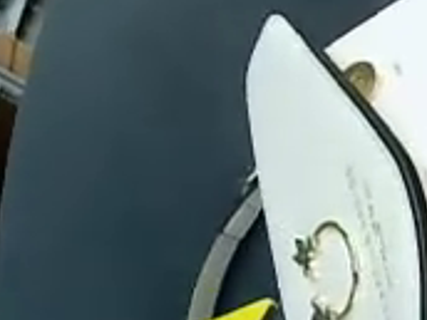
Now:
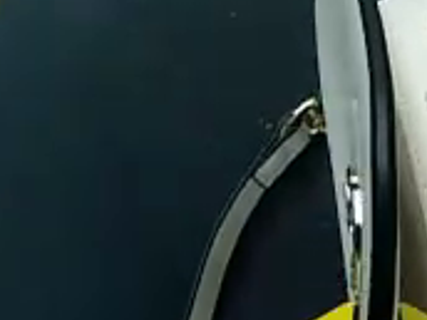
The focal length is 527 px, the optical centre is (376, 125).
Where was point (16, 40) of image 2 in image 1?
[45, 108]
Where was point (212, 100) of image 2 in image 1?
[196, 159]
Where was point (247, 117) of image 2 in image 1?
[223, 173]
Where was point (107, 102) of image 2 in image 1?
[119, 167]
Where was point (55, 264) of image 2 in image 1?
[90, 310]
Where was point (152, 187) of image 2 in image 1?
[156, 239]
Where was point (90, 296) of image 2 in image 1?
out of view
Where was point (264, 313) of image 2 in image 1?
out of view
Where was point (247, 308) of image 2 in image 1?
out of view
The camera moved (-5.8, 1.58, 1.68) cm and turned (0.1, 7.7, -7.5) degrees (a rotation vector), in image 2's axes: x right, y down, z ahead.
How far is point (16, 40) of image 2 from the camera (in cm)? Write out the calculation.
In image 1: (45, 108)
Lens distortion: too large to triangulate
Depth by eye ~ 35.5 cm
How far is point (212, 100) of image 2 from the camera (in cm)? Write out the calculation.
In image 1: (196, 159)
Lens distortion: too large to triangulate
Depth by eye ~ 24.7 cm
